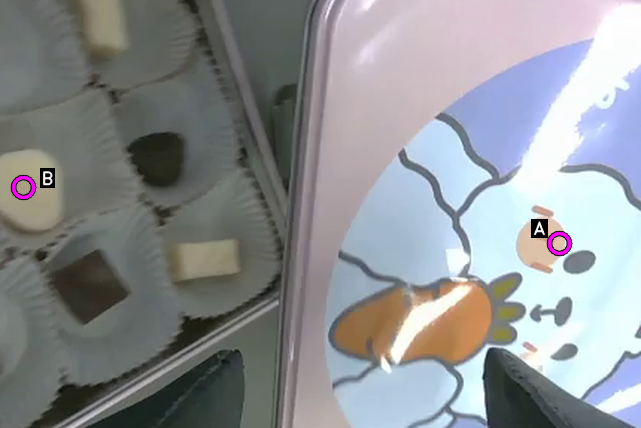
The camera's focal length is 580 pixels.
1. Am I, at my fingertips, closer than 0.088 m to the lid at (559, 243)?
yes
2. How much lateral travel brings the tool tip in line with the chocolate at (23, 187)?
left by 0.146 m
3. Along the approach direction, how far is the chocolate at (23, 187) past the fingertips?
0.110 m
